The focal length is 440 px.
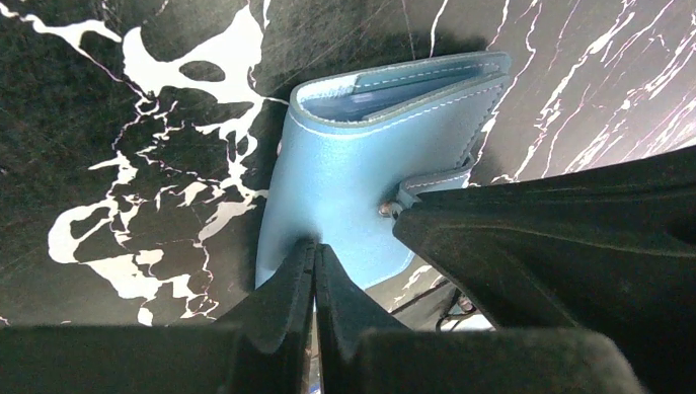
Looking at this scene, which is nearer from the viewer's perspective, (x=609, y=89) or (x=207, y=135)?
(x=207, y=135)

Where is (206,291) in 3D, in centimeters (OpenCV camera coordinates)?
(-5.0, 3.3, 15.1)

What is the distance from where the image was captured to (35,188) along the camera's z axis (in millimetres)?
83

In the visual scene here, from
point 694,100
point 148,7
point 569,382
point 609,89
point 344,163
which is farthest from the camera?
point 694,100

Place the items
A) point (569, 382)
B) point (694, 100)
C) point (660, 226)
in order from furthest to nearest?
1. point (694, 100)
2. point (660, 226)
3. point (569, 382)

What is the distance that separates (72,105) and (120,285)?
6.3 centimetres

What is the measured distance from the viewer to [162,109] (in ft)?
0.287

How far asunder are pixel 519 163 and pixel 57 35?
216 mm

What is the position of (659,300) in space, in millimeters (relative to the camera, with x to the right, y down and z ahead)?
(69, 23, 101)

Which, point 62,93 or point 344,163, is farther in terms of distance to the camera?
point 344,163

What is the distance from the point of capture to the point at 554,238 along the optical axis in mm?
110

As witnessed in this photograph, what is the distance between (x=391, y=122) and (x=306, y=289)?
0.152 feet

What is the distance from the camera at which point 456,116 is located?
0.131m

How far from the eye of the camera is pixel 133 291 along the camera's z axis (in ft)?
0.414

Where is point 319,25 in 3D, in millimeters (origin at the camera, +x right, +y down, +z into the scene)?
(-6, -37, 95)

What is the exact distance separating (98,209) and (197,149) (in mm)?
26

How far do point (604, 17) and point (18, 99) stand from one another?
0.613 ft

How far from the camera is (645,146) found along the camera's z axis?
38.5cm

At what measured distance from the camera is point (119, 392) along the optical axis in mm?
29

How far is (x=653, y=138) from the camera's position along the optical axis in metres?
0.375

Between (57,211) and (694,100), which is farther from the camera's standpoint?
(694,100)

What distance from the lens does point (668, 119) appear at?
352 mm

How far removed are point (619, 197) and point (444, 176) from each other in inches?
2.40
